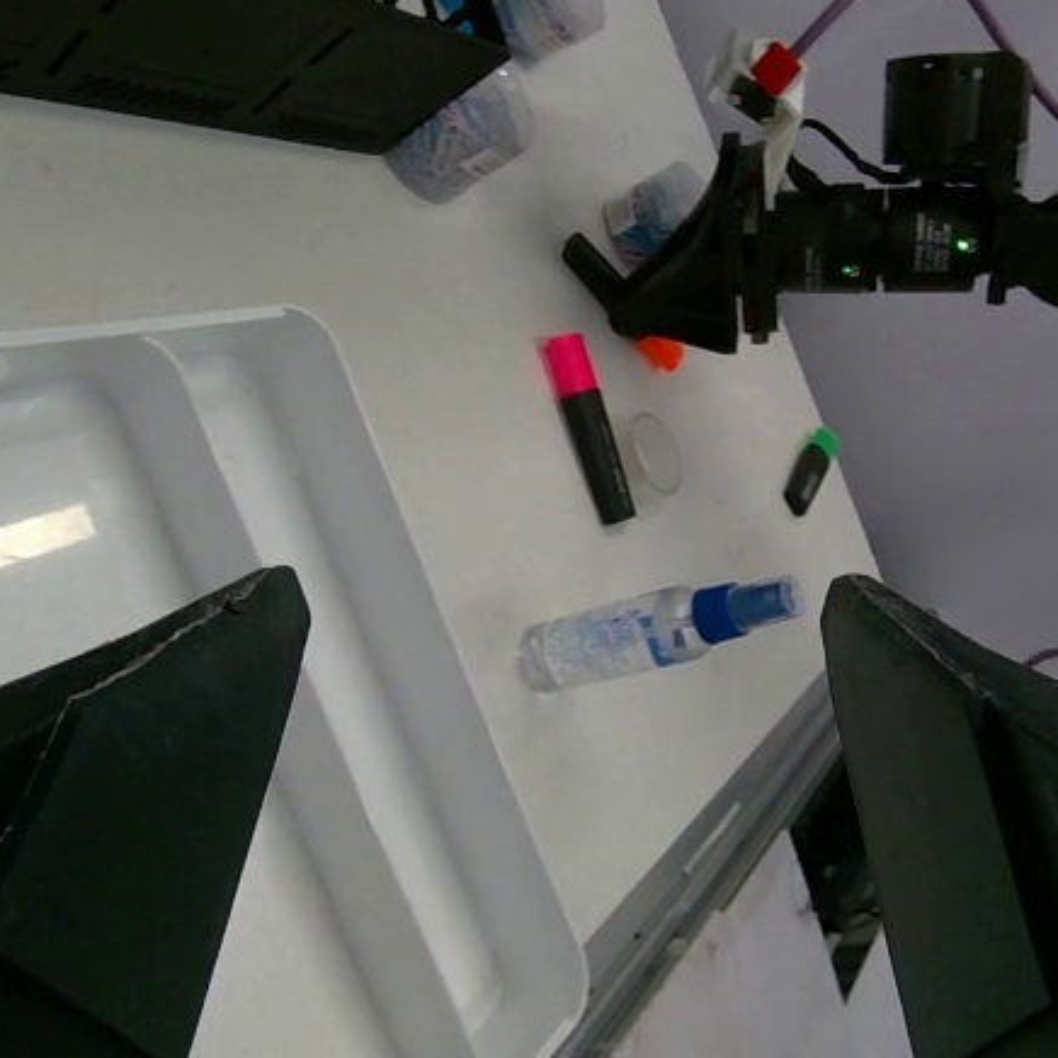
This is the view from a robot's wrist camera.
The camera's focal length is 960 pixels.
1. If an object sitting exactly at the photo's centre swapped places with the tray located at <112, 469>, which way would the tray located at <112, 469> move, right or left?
Right.
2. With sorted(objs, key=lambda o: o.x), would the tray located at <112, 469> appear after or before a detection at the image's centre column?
Before.
